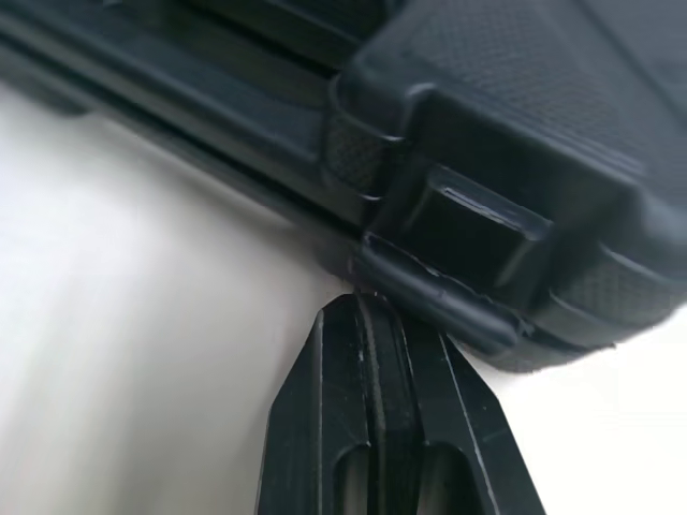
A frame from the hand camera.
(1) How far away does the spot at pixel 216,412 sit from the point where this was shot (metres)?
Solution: ~0.086 m
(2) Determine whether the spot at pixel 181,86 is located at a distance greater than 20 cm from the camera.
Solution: no
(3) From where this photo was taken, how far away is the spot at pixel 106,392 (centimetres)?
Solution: ~8.7 cm
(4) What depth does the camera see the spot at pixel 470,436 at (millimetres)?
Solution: ~56 mm
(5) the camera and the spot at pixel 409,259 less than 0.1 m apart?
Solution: yes
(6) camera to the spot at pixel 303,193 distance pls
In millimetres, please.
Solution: ~72 mm
